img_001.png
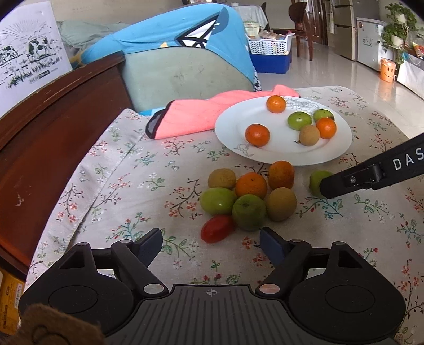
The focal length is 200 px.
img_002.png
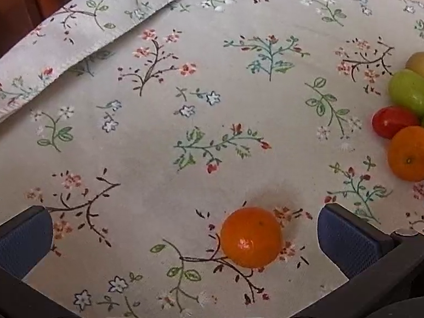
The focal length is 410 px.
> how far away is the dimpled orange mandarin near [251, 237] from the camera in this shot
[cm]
17.9 centimeters
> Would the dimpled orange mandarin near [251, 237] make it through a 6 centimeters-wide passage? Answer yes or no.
yes
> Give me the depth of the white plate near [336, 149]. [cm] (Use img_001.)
20.8 centimeters
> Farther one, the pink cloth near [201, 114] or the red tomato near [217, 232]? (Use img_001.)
the pink cloth
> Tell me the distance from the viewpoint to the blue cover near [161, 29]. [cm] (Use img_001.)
33.6 centimeters
